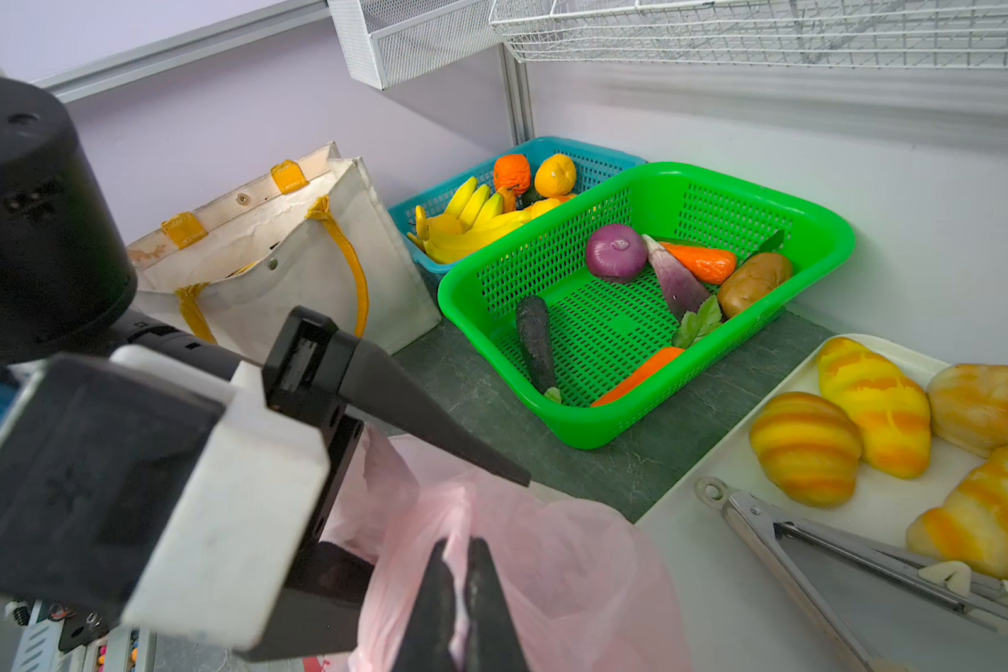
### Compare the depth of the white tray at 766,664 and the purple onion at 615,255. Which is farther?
The purple onion

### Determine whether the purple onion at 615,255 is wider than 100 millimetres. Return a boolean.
False

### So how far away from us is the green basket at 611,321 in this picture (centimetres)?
51.3 centimetres

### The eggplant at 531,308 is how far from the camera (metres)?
0.503 metres

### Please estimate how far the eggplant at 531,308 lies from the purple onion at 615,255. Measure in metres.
0.125 metres

